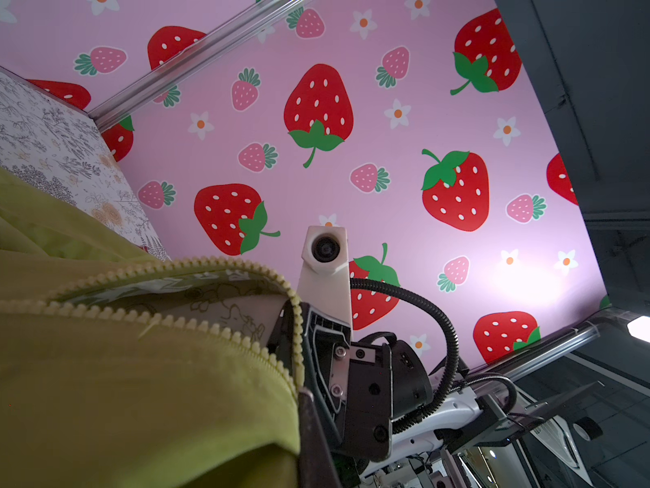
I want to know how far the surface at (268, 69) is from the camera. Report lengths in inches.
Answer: about 26.1 inches
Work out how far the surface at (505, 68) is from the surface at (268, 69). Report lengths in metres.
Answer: about 0.564 metres
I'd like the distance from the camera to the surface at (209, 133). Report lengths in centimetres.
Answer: about 65.6 centimetres
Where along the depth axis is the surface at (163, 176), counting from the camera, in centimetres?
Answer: about 65.1 centimetres
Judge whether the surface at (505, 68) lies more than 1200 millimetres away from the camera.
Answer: no
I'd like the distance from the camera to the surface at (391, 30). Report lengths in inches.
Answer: about 27.0 inches
